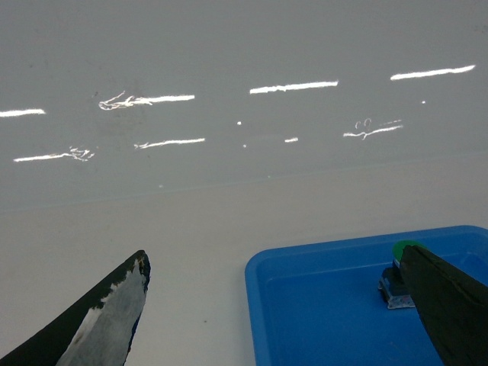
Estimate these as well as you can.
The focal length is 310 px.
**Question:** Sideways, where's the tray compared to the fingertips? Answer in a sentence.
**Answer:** Seen from the wrist camera, the tray is offset from the fingertips by 2.7 inches right.

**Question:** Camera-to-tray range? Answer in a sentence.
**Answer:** The tray appears at a camera distance of 13.5 inches.

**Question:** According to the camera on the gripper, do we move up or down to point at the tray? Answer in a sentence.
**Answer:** Pointing the TCP at the tray means moving it in the image down.

